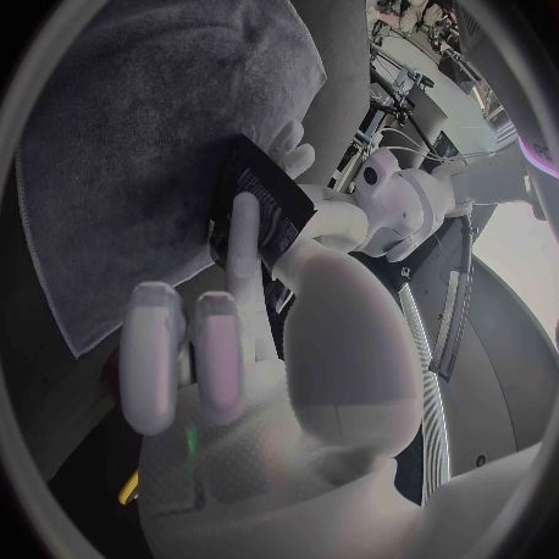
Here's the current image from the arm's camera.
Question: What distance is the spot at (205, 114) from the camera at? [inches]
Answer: 4.2 inches or so.

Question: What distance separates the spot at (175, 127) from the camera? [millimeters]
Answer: 93 millimeters from the camera.

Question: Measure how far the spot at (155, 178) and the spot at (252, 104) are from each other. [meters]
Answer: It's about 0.116 meters.

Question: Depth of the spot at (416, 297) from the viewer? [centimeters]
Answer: About 201.3 centimeters.

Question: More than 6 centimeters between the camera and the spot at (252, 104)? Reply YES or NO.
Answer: YES

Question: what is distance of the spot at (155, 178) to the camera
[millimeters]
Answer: About 105 millimeters from the camera.

